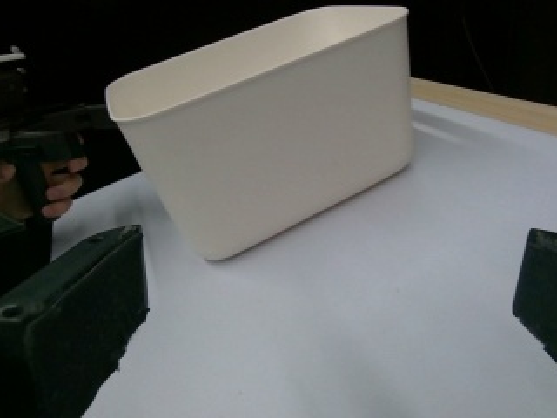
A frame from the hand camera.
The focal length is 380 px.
### Range to pixel 270,276? Report lengths in centimetres.
31.6 cm or so.

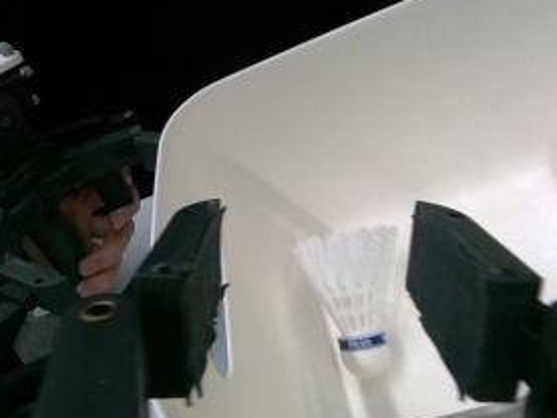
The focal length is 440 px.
### Range to pixel 350,131? Report lengths in centimetres.
26.0 cm or so.

